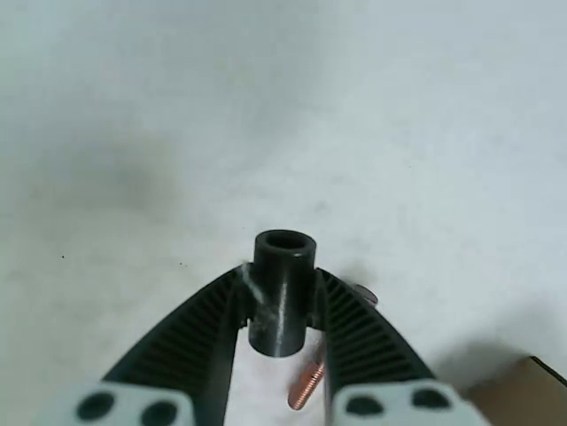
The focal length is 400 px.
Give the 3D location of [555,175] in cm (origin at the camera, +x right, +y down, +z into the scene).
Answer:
(12.3, -1.8, 18.8)

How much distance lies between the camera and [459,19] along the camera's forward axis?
16.6 centimetres

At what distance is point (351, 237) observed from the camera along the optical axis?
0.185 meters

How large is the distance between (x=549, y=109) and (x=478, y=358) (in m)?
0.125

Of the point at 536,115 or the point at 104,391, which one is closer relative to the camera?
the point at 104,391

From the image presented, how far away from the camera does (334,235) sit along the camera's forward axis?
184 millimetres

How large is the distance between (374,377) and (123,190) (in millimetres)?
134

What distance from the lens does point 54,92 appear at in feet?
0.525

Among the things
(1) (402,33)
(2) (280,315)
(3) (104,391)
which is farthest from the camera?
(1) (402,33)

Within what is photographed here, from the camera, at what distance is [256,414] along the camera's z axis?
0.208m

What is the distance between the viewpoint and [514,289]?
197mm

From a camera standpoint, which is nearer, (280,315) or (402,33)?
(280,315)

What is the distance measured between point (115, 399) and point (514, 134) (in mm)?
184

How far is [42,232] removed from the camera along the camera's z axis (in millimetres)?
176

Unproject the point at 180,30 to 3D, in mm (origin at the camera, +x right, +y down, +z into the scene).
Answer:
(-44, -71, 157)

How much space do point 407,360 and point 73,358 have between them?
0.174 meters

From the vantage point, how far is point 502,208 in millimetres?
187
